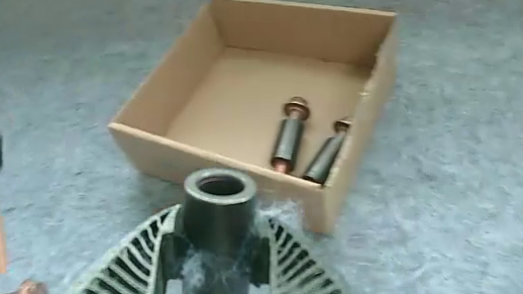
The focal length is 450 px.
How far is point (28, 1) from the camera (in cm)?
58.5
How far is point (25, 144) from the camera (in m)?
0.402
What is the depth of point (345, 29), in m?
0.343
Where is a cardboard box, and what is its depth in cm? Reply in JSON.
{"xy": [206, 110], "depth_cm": 37.3}
